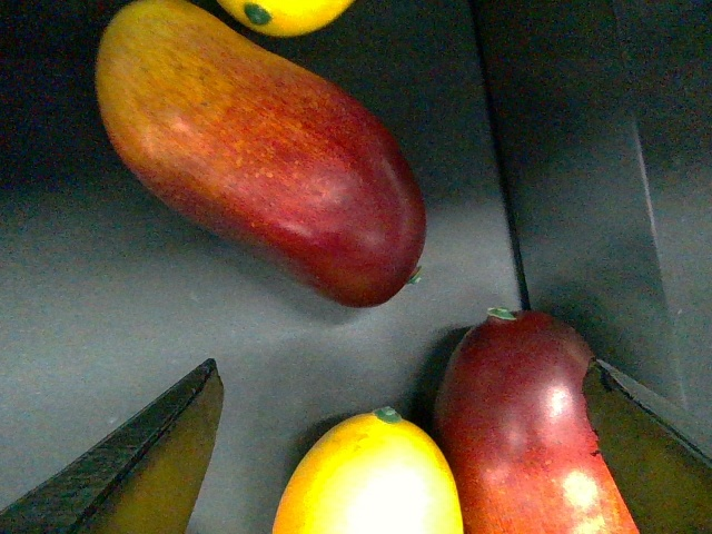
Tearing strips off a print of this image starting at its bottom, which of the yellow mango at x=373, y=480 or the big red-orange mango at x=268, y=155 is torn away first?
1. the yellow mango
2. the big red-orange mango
1
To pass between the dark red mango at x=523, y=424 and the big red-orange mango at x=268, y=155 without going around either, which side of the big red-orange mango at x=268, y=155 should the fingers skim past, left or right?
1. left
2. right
2
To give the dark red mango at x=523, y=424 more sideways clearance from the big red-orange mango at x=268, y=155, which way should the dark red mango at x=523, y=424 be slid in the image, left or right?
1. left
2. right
2
